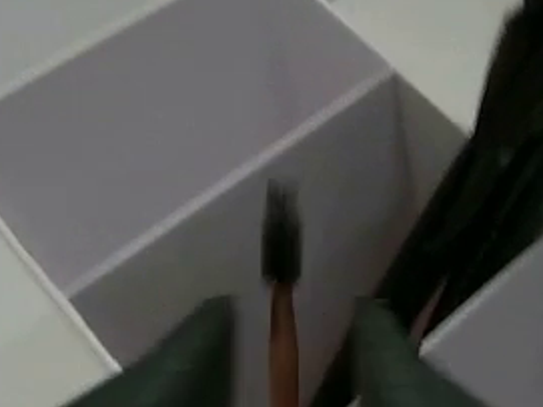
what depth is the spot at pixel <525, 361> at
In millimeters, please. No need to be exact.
approximately 178 mm
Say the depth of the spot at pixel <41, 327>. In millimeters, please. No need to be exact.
approximately 324 mm
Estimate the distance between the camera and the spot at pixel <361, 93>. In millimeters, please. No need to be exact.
approximately 186 mm
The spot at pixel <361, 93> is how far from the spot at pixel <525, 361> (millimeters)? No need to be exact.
approximately 74 mm
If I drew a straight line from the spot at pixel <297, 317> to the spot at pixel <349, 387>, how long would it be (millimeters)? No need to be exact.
approximately 39 mm
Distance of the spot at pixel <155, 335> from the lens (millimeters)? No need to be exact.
approximately 177 mm
